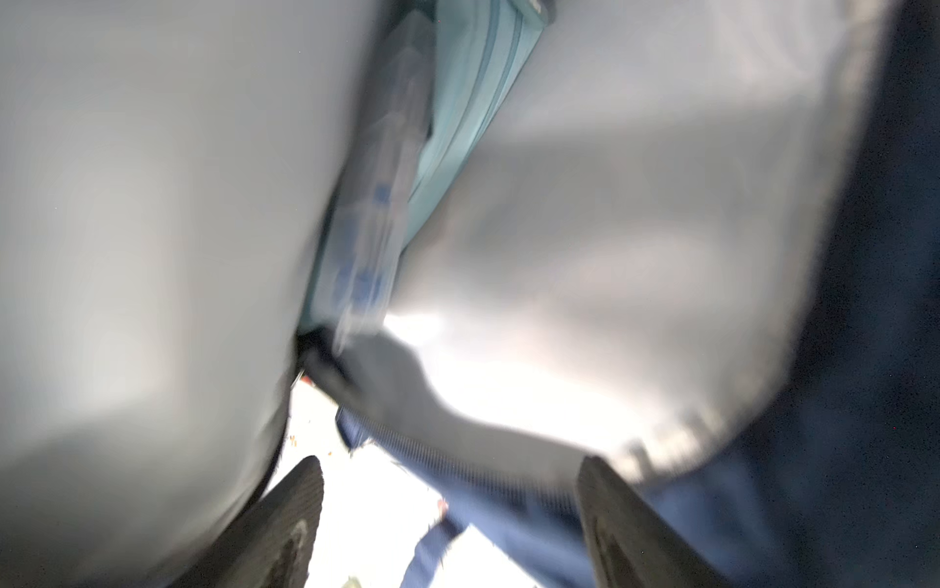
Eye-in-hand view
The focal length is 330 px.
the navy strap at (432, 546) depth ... 10.2 inches
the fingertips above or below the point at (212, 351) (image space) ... below
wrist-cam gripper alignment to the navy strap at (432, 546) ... left: 0.6 inches; down: 7.8 inches
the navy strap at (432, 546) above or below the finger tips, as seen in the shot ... below
